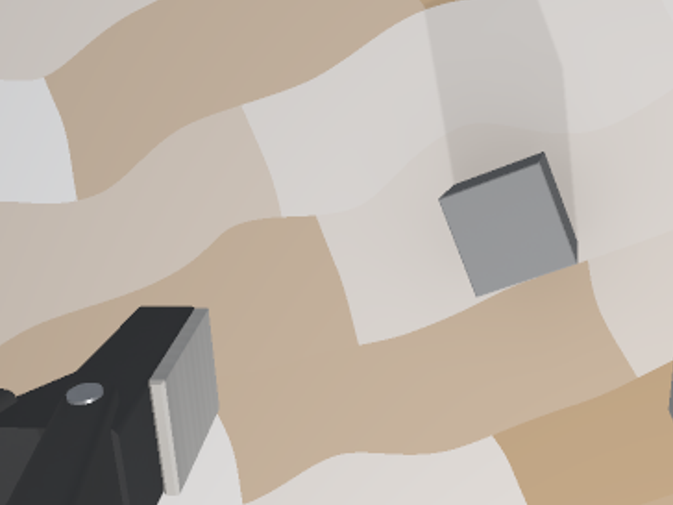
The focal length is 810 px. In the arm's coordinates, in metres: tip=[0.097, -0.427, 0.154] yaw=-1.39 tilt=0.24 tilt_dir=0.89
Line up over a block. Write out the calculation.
Block: at (509, 224)
Going straight down, the gripper lands at: (493, 254)
Offset right in the picture: about 0.005 m
Offset up in the picture: about 0.008 m
Picture right, in the arm's axes = (cos(yaw), sin(yaw)) = (cos(-1.39), sin(-1.39)) = (0.180, -0.984)
Picture up, in the arm's axes = (-sin(yaw), cos(yaw)) = (0.984, 0.180)
Move = offset right * picture right + offset up * picture up = 0.005 * (0.180, -0.984) + 0.008 * (0.984, 0.180) = (0.009, -0.003) m
Goal = tip + move = (0.097, -0.427) + (0.009, -0.003) = (0.106, -0.430) m
Length of the move = sqrt(0.009^2 + (-0.003)^2) = 0.009 m
Lined up before the move (within 0.02 m)? 0.009 < 0.02, so yes
